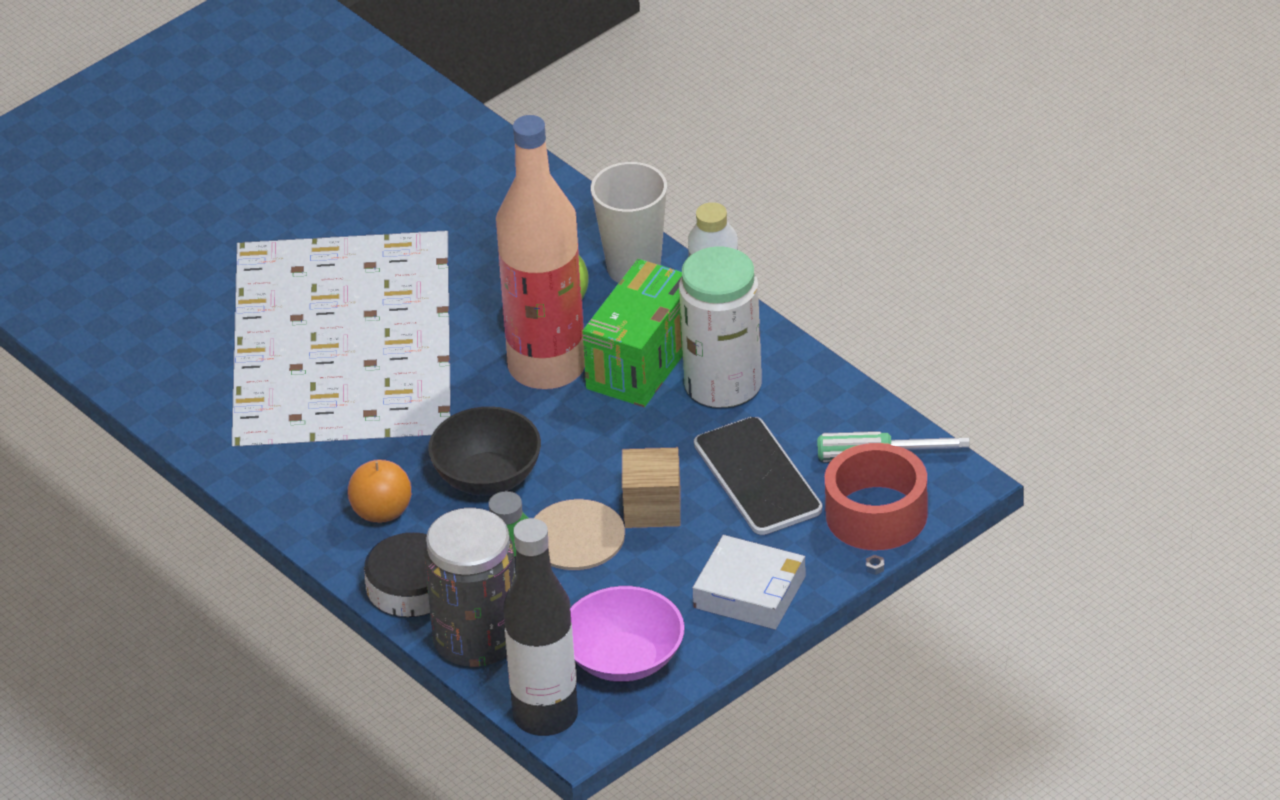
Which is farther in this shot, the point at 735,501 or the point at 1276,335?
the point at 1276,335

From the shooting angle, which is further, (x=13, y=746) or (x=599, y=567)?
(x=13, y=746)

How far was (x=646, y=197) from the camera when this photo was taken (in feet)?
18.252

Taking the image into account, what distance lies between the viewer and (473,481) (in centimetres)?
531.7

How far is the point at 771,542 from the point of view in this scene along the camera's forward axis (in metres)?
5.297

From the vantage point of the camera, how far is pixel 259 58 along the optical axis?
5.860m

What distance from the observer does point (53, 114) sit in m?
5.807

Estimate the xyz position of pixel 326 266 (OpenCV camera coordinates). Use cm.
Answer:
(-31.2, -13.3, 561.4)

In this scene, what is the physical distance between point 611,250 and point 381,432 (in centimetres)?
30.5

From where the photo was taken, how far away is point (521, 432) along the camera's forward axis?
538.6 centimetres

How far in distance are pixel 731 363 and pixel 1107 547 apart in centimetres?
90.3

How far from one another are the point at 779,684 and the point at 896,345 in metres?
0.551

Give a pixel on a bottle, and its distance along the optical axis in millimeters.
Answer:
(539,268), 5362 millimeters

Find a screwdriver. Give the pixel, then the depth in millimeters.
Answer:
(850, 440), 5358 millimeters

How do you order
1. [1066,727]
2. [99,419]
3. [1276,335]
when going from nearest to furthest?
[99,419] → [1066,727] → [1276,335]

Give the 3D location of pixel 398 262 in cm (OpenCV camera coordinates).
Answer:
(-24.0, -13.7, 561.3)

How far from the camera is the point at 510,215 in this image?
5.343 metres

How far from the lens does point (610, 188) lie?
5.554m

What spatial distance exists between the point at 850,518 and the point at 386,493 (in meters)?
0.437
